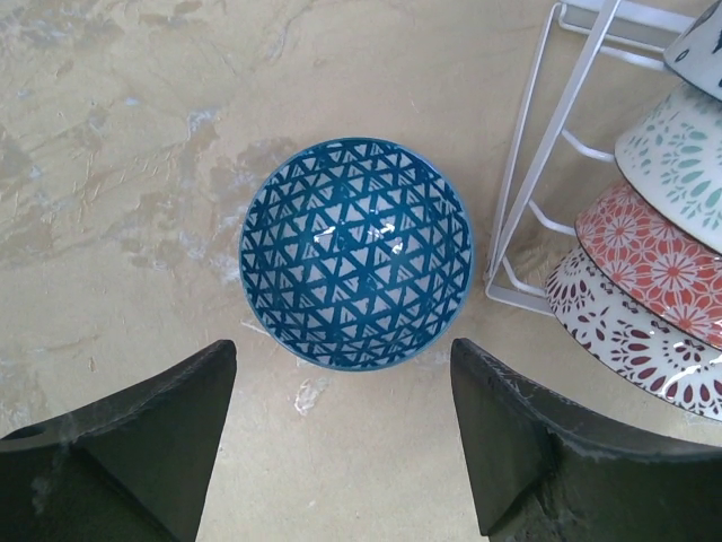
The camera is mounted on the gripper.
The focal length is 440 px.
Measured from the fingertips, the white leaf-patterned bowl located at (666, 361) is 5 inches away.
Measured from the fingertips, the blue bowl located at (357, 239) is 5 inches away.
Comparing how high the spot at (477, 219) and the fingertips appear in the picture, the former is higher.
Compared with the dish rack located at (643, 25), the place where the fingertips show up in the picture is lower.
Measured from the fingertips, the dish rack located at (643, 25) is 11 inches away.
